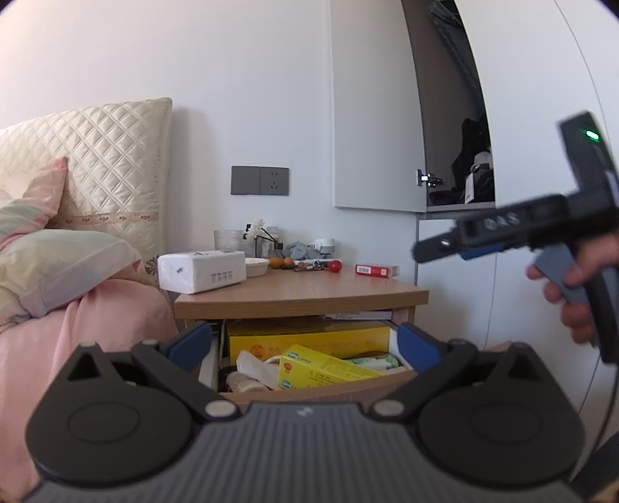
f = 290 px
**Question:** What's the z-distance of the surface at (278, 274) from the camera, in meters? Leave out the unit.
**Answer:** 0.629

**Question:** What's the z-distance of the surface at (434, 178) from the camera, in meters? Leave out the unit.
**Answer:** 0.953

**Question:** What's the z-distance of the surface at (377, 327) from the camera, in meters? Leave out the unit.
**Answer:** 0.480

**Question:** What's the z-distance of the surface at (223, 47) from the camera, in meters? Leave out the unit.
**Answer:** 0.741

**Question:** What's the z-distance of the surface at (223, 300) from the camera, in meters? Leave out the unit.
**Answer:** 0.381

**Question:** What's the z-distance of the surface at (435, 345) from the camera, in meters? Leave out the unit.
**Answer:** 0.098

